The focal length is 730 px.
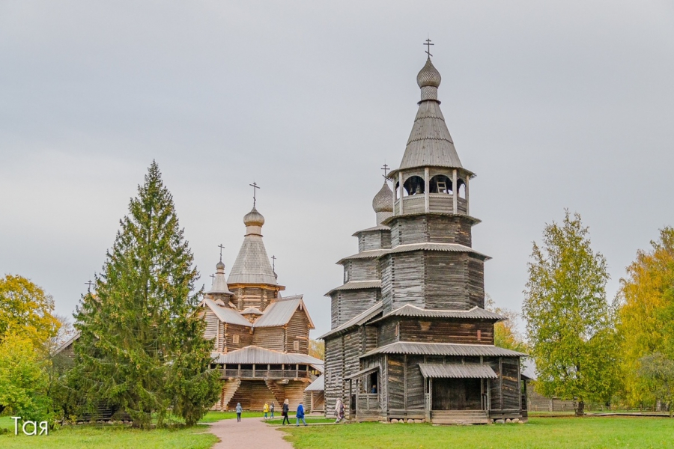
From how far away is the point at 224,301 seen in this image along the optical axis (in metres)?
65.1

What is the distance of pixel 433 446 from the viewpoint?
69.1 feet

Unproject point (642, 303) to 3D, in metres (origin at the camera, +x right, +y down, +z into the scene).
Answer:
(20.24, 5.24, 48.44)

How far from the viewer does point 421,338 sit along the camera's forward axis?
3544 centimetres

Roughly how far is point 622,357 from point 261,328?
29465 millimetres

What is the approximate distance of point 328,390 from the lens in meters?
48.7

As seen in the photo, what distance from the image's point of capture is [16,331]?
4797cm

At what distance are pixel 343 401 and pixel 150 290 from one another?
57.0 ft

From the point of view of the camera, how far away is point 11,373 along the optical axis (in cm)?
3019

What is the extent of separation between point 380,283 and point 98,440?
2652 centimetres

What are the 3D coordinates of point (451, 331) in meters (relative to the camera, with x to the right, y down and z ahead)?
(5.60, 5.27, 35.78)

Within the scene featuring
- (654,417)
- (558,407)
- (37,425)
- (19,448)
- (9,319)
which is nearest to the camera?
(19,448)

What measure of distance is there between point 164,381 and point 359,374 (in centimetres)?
1035

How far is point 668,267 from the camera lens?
1831 inches

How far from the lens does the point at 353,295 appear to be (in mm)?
50000

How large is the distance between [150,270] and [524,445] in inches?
705

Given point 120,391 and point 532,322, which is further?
point 532,322

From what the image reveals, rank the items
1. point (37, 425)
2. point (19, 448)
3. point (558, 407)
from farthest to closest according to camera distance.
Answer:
point (558, 407)
point (37, 425)
point (19, 448)

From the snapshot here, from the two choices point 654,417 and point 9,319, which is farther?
point 9,319

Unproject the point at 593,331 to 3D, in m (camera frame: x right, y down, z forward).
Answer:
(14.80, 6.20, 42.12)

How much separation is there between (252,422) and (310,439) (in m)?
14.9

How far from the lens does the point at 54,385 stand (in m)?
31.3
